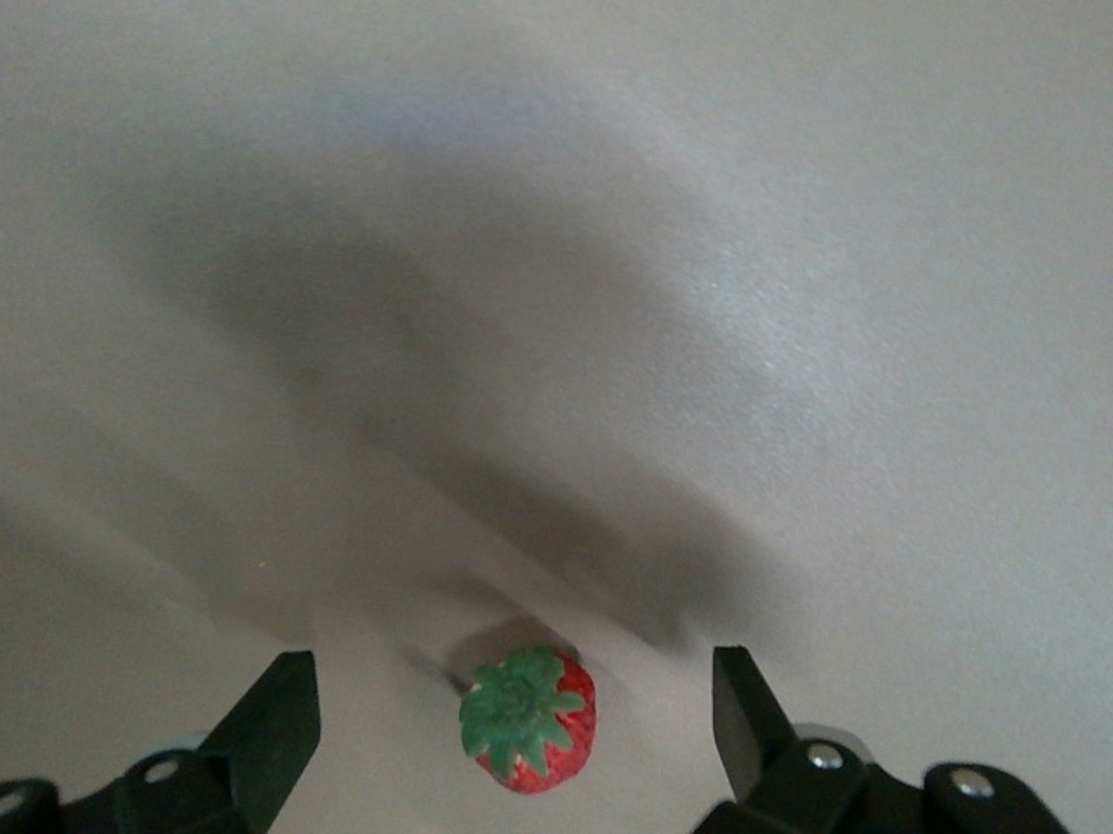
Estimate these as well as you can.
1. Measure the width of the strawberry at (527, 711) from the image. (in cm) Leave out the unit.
3.0
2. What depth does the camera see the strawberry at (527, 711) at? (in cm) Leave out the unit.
14.9
